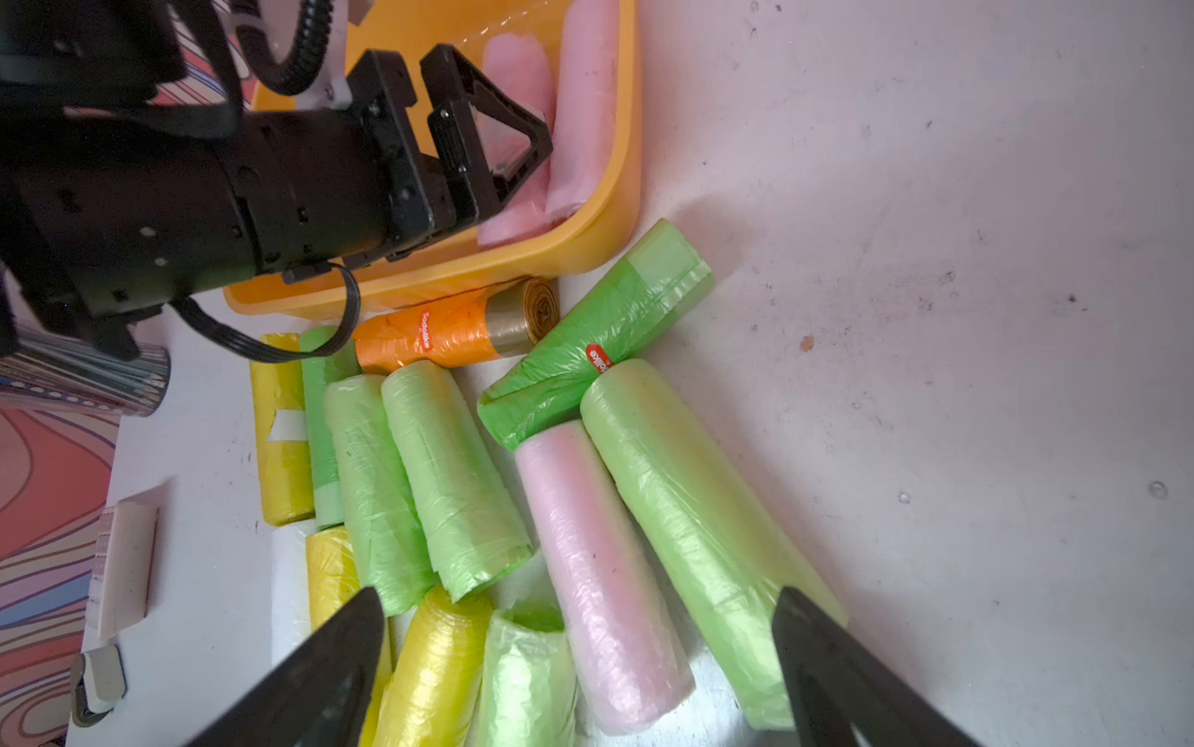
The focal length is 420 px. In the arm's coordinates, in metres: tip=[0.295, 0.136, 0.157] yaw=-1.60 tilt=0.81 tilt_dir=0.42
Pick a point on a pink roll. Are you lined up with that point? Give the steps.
Pink roll: pixel (594, 549)
Spot straight below the gripper: (677, 550)
Offset right in the image ≈ -0.040 m
Offset up in the image ≈ -0.001 m
Image right, in the arm's axes = (cos(yaw), sin(yaw)) = (cos(-1.60), sin(-1.60)) = (-0.029, -1.000)
Image up, in the arm's axes = (-sin(yaw), cos(yaw)) = (1.000, -0.029)
Move = offset right · image right + offset up · image up = -0.040 · (-0.029, -1.000) + (-0.001) · (1.000, -0.029) = (0.000, 0.040) m
New position = tip + move = (0.295, 0.136) + (0.000, 0.040) = (0.295, 0.176) m
Distance to move = √(0.000² + 0.040²) = 0.040 m
Lined up (within 0.02 m)? 0.040 ≥ 0.02, so no
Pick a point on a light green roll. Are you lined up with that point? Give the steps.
Light green roll: pixel (698, 510)
Spot straight below the gripper: (677, 550)
Offset right in the image ≈ 0.010 m
Offset up in the image ≈ 0.016 m
Image right, in the arm's axes = (cos(yaw), sin(yaw)) = (cos(-1.60), sin(-1.60)) = (-0.029, -1.000)
Image up, in the arm's axes = (-sin(yaw), cos(yaw)) = (1.000, -0.029)
Move = offset right · image right + offset up · image up = 0.010 · (-0.029, -1.000) + 0.016 · (1.000, -0.029) = (0.016, -0.010) m
New position = tip + move = (0.295, 0.136) + (0.016, -0.010) = (0.311, 0.126) m
Distance to move = √(0.016² + (-0.010)²) = 0.019 m
Lined up (within 0.02 m)? 0.019 < 0.02, so yes
